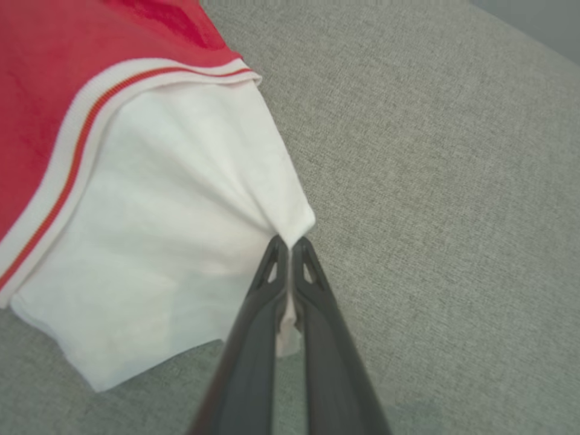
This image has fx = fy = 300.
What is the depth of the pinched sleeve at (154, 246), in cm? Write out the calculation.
Actual span ≈ 13.4 cm
Edges: (67, 360), (265, 104)
Span in pixels = √((265 − 67)² + (360 − 104)²) = 324 px
Depth = focal length × actual span / span in pixels = 300 × 13.4 / 324 = 12.4 cm
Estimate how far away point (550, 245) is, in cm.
15.7
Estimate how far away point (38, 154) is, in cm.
11.8
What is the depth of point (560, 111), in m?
0.183
